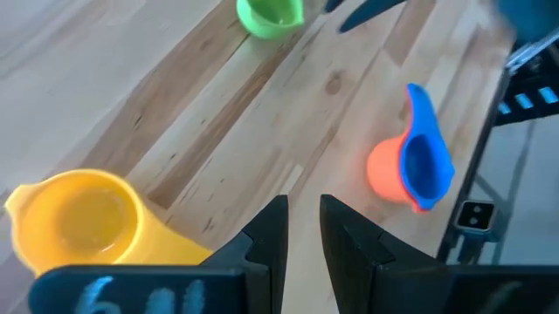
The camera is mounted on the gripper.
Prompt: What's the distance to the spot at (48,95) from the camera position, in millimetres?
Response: 221

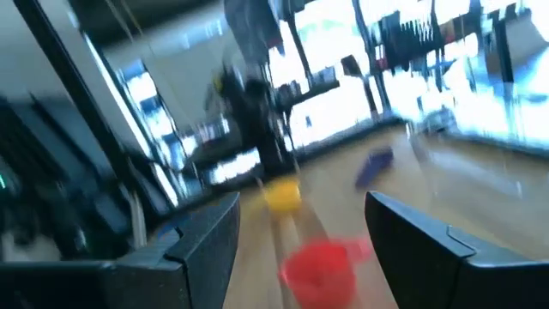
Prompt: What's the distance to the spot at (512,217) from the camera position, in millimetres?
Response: 328

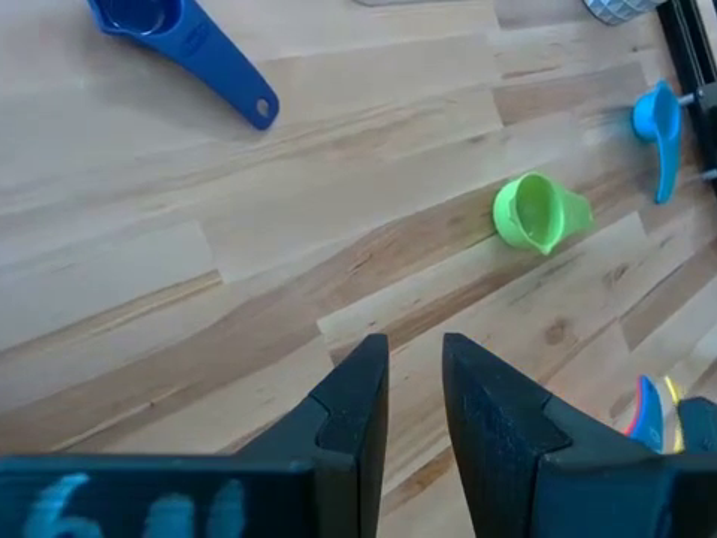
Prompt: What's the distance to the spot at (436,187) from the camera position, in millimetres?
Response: 400

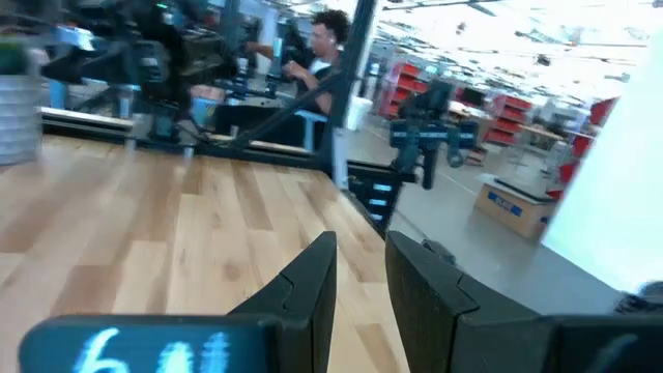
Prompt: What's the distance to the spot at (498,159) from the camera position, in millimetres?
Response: 4580

